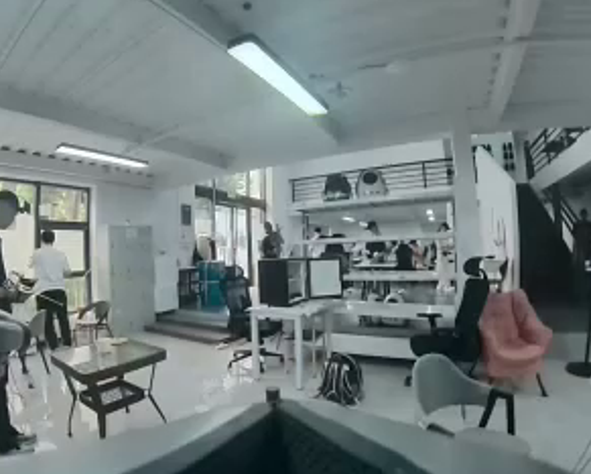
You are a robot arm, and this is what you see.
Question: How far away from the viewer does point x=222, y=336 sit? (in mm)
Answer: About 4138 millimeters from the camera.

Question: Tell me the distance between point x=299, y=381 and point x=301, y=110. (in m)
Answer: roughly 2.770 meters

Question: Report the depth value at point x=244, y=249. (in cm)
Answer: That's 608.9 centimeters.

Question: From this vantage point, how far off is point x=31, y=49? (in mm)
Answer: 1595 millimeters from the camera.

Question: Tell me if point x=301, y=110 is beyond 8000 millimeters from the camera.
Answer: No.

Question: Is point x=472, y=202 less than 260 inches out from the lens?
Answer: Yes.

